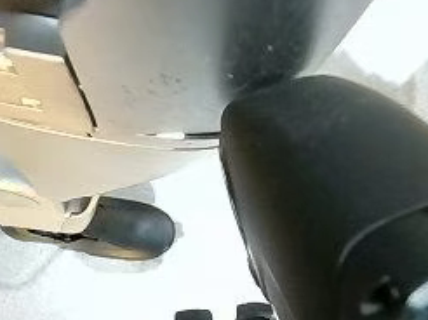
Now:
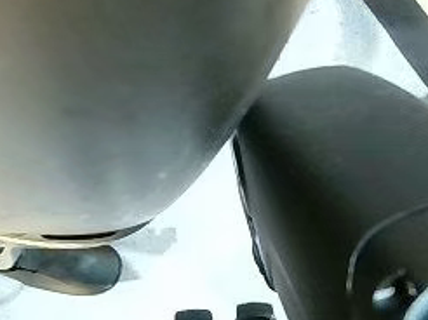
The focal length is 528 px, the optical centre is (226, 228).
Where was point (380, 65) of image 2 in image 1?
[406, 4]
